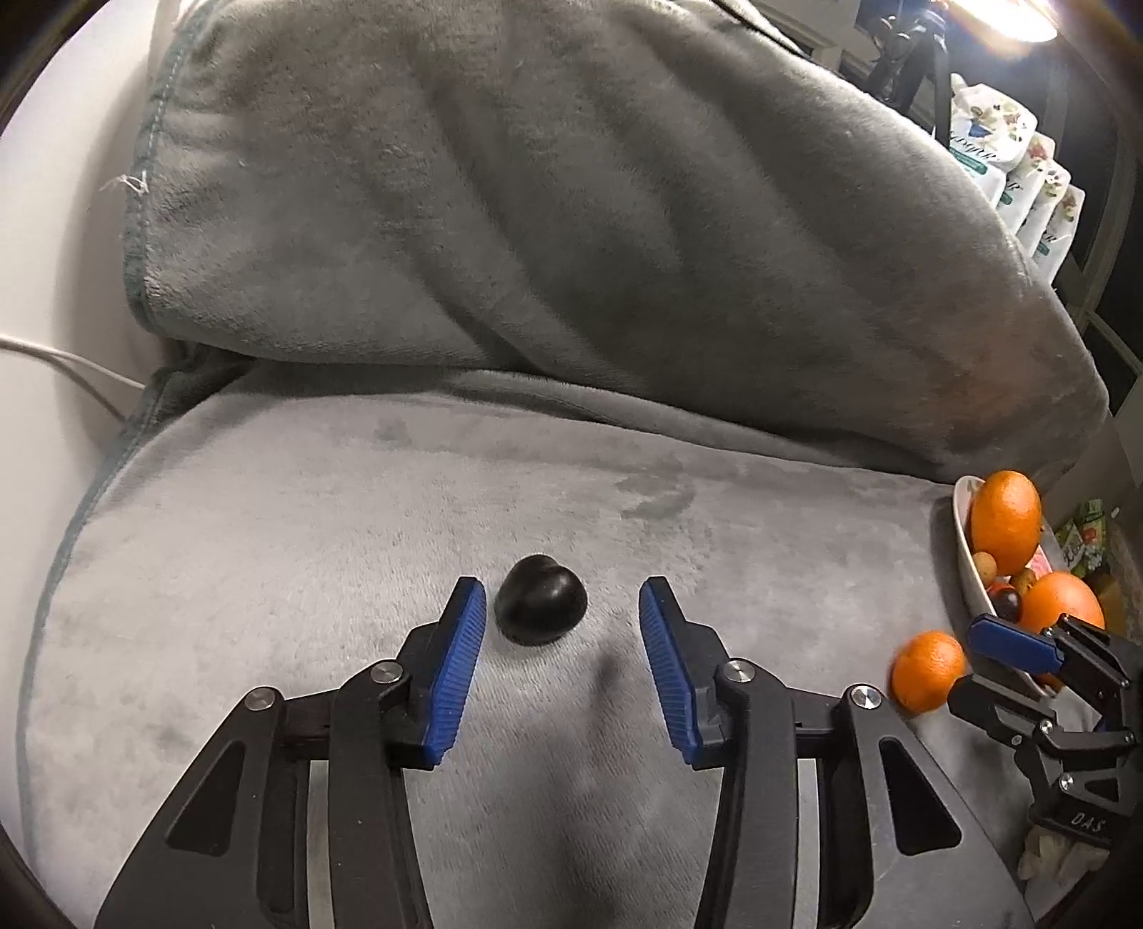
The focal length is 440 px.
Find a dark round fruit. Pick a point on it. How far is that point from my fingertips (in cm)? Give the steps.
Where the fingertips would meet: pixel (562, 589), depth ≈ 13.1 cm
Dark round fruit: pixel (541, 601), depth ≈ 12.2 cm
Forward = object depth − fingertip depth = 12.2 − 13.1 = -0.9 cm
Right of the fingertips ≈ -0.6 cm
Down from the fingertips ≈ 0.1 cm
Distance = √(forward² + right² + down²) = √((-0.9)² + (-0.6)² + 0.1²) = 1.1 cm
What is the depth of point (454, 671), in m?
0.086
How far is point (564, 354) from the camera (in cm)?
19.2
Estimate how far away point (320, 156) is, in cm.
11.4
